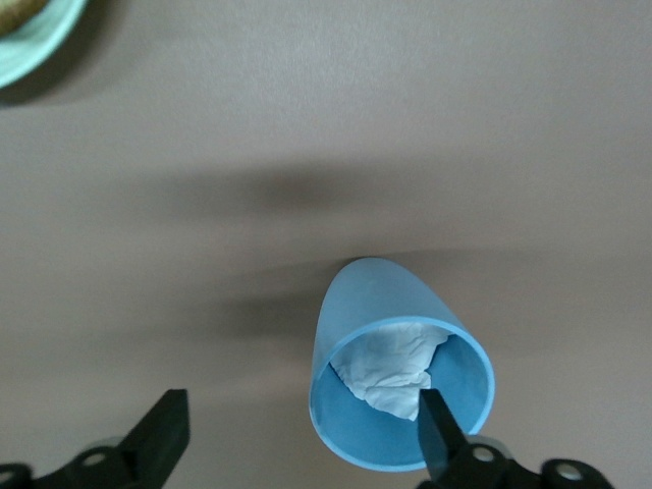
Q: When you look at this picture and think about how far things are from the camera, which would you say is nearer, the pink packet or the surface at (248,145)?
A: Not in this picture.
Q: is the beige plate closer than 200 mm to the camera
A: Beige plate not found.
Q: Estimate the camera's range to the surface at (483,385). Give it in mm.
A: 172
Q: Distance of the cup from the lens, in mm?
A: 167
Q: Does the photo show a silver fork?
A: Nope.
